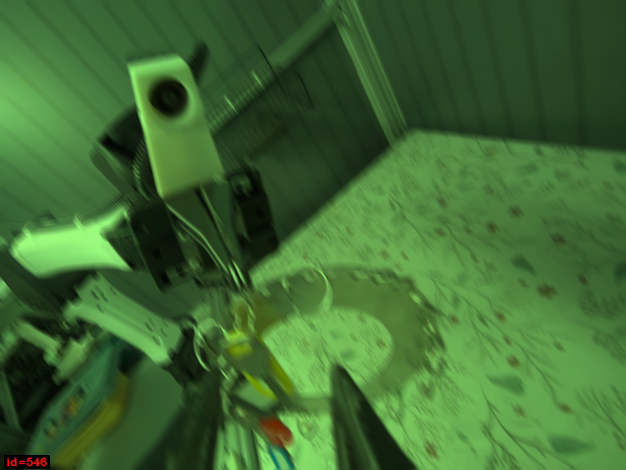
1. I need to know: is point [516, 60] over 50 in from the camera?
no
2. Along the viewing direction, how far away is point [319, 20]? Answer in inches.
26.3 in
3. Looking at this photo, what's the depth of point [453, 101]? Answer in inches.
25.9 in
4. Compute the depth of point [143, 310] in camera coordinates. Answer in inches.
17.9 in
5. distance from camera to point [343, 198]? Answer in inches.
30.9 in
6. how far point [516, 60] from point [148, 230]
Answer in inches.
24.8 in
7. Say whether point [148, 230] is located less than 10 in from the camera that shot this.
yes
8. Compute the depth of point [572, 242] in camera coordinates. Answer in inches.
16.1 in
